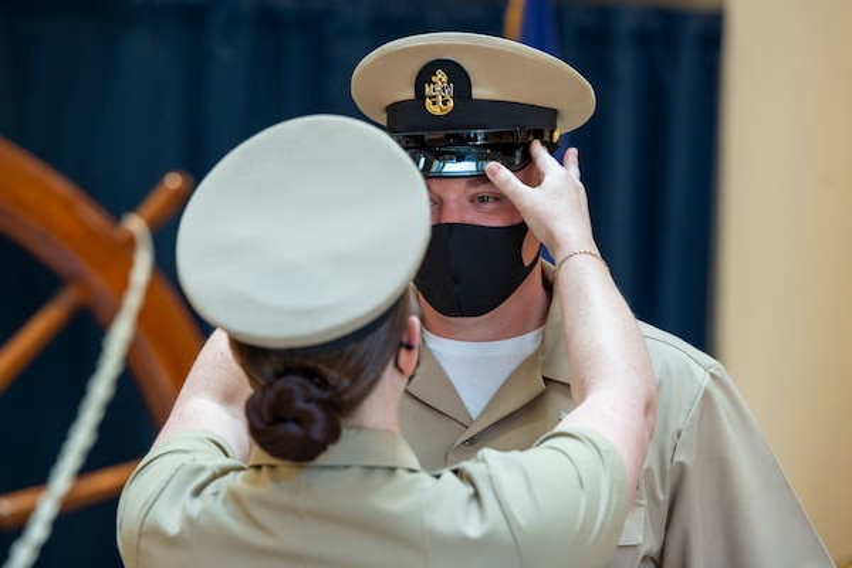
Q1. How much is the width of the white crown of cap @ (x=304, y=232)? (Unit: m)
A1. ~0.252 m

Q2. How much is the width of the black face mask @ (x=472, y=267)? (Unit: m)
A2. ~0.138 m

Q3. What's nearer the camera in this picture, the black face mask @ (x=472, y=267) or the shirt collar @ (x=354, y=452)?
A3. the shirt collar

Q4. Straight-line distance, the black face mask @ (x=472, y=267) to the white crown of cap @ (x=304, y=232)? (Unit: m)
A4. ~0.510 m

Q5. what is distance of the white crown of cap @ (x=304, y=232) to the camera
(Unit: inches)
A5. ~72.6 in

